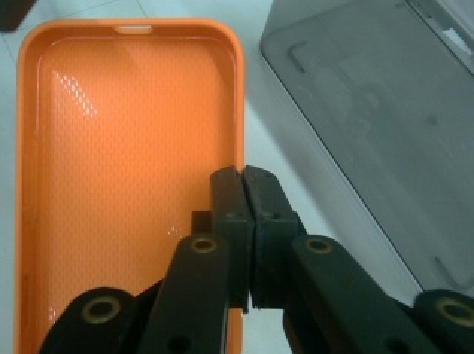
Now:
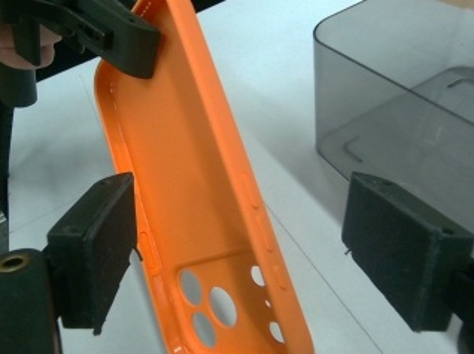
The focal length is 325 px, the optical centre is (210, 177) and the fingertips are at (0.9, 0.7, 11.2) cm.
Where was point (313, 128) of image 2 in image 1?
[263, 23]
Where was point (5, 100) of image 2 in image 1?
out of view
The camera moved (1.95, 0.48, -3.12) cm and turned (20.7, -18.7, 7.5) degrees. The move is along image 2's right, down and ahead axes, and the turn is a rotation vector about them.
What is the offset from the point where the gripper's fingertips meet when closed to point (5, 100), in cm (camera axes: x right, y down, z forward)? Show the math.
Same point in image 1: out of view, so can't triangulate
Depth ≈ 22.0 cm
Right of the camera ≈ -14.1 cm
Down from the camera ≈ -5.3 cm
Offset = (right, down, depth) - fingertips = (-14.1, -5.3, 22.0) - (0.9, 0.7, 11.2) = (-15.0, -6.0, 10.8) cm
Between the fingers? no
